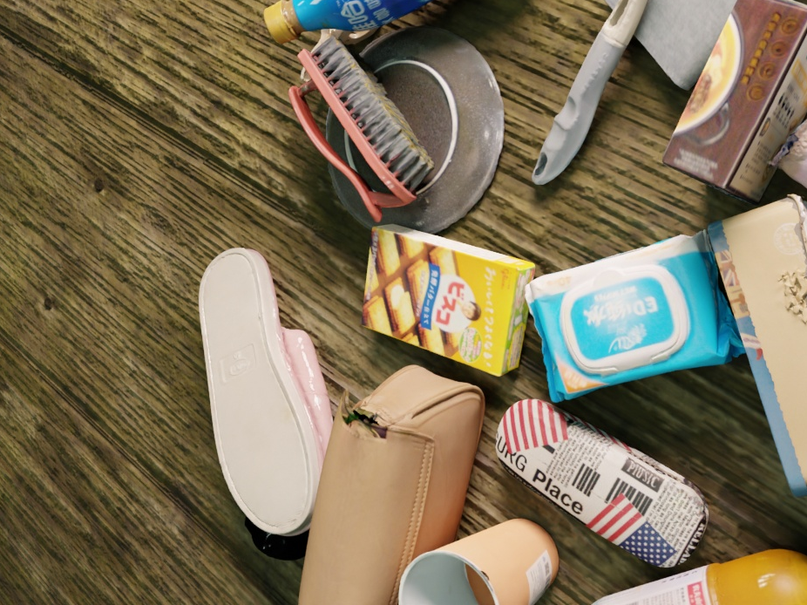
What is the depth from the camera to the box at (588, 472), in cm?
58.0
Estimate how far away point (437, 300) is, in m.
0.619
